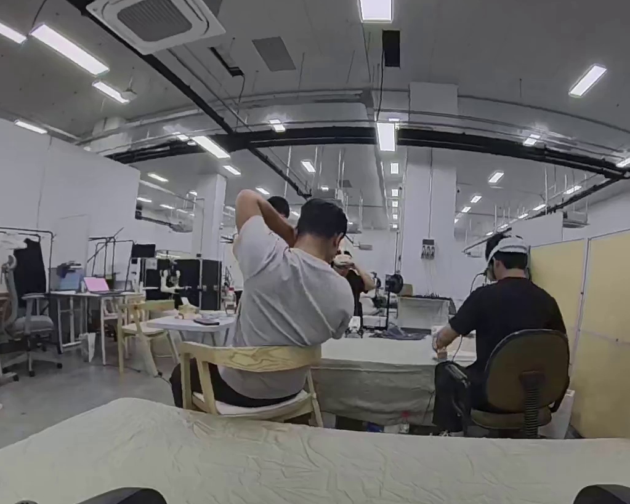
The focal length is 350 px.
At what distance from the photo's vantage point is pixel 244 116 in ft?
23.644

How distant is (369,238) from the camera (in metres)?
7.689

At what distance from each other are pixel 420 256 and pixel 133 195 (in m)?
5.808

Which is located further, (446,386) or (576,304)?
(576,304)

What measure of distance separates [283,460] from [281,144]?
6619mm

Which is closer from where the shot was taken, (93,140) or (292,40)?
(292,40)

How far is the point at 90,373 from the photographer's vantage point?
2882 mm

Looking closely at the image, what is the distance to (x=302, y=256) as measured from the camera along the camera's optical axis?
1.244m

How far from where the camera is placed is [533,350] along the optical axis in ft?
3.822

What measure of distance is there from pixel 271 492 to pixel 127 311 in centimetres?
331.9

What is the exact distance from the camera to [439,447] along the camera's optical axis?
843mm

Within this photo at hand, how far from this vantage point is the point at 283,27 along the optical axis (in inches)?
216.09

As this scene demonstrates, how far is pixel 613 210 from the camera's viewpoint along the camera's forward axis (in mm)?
6634

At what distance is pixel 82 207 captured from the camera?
5.192 metres

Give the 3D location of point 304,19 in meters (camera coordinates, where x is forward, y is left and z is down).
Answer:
(5.255, 0.335, -4.002)

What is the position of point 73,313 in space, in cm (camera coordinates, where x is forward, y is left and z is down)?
(386.4, 316.6, 62.0)

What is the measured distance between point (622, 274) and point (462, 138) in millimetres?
4959

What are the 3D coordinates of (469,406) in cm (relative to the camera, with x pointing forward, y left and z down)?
(136.5, -69.6, 69.2)

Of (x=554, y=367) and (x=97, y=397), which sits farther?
(x=97, y=397)

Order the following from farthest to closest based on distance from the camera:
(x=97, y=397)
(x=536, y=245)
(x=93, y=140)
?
1. (x=93, y=140)
2. (x=536, y=245)
3. (x=97, y=397)

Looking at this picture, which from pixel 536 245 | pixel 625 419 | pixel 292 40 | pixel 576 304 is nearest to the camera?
pixel 625 419

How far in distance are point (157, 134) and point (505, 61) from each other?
757.3 centimetres

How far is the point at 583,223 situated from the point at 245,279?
398.93 inches
